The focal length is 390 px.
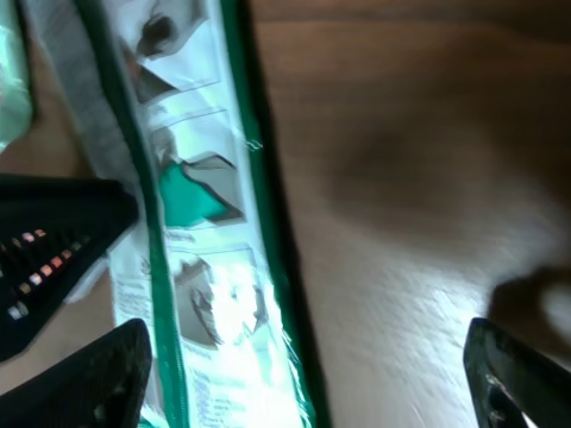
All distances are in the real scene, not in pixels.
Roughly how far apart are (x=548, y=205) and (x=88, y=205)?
0.558 feet

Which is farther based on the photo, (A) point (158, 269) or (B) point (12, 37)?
(B) point (12, 37)

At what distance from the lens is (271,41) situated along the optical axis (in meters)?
0.12

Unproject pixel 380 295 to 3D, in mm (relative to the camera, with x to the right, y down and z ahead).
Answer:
(29, 25, 117)

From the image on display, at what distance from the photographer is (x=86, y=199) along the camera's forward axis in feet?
0.57

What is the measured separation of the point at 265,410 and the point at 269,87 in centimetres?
11.9

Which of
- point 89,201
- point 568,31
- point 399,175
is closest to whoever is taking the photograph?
point 568,31

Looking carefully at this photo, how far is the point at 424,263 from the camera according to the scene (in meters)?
0.10

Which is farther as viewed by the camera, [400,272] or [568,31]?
[400,272]

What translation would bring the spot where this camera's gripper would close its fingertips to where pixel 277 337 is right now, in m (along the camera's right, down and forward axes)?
(-0.007, 0.010, 0.045)

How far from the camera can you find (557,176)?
8.0cm

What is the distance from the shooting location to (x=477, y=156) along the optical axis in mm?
90

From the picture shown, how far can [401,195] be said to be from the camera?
105mm

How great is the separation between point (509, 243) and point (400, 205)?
0.03 meters

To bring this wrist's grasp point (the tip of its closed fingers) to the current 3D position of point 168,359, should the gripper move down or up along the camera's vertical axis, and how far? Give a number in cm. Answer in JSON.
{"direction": "down", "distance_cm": 3.0}

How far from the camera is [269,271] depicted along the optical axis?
0.443ft

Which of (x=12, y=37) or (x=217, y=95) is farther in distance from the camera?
(x=12, y=37)

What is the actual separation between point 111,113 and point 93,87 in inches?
0.65

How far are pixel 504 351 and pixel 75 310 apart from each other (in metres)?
0.31

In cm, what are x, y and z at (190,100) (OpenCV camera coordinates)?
(-3.3, -4.0, 13.7)

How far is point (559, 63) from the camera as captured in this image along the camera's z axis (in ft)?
0.25

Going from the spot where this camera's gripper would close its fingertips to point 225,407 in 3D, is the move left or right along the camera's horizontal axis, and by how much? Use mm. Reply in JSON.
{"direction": "left", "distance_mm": 28}

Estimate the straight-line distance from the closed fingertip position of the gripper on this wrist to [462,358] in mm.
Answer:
43

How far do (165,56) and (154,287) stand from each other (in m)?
0.10

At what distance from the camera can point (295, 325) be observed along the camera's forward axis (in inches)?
5.59

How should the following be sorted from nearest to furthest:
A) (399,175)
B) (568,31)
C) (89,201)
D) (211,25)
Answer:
(568,31) → (399,175) → (211,25) → (89,201)

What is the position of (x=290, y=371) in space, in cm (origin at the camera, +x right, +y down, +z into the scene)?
(0.2, 5.7, 14.1)
